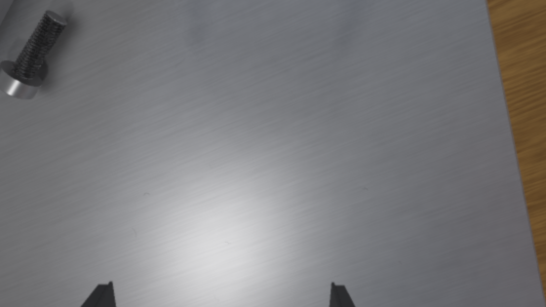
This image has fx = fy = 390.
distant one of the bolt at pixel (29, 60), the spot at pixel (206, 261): The spot at pixel (206, 261)
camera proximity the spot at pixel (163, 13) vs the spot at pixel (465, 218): The spot at pixel (163, 13)
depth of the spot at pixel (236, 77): 197 mm
